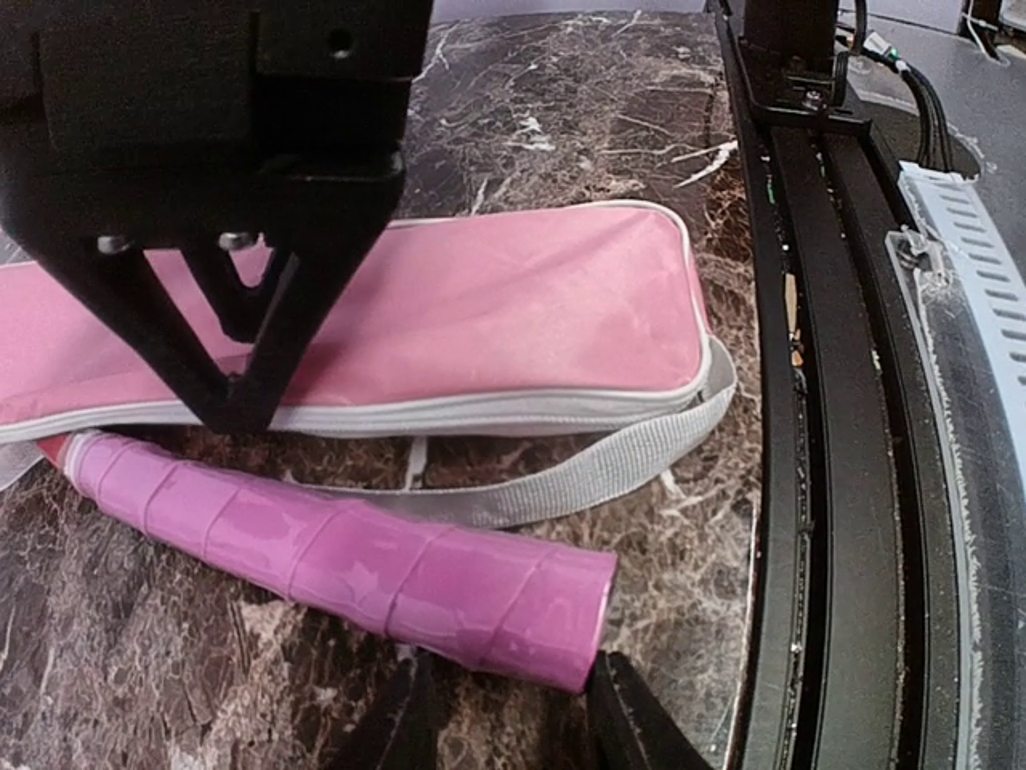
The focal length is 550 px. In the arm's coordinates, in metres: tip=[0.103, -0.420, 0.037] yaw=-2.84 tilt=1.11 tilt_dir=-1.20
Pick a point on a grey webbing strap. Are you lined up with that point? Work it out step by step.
Grey webbing strap: at (609, 466)
Spot straight below the gripper: (513, 680)
Error right in the image ≈ 0.024 m
Error up in the image ≈ 0.053 m
Image right, in the arm's axes = (cos(yaw), sin(yaw)) = (cos(-2.84), sin(-2.84)) = (-0.955, -0.297)
Image up, in the arm's axes = (-sin(yaw), cos(yaw)) = (0.297, -0.955)
Move = error right × image right + error up × image up = 0.024 × (-0.955, -0.297) + 0.053 × (0.297, -0.955) = (-0.007, -0.058) m
Target = tip + move = (0.103, -0.420) + (-0.007, -0.058) = (0.096, -0.478) m
Length of the move = √((-0.007)² + (-0.058)²) = 0.058 m
Lined up (within 0.02 m)? 0.058 ≥ 0.02, so no
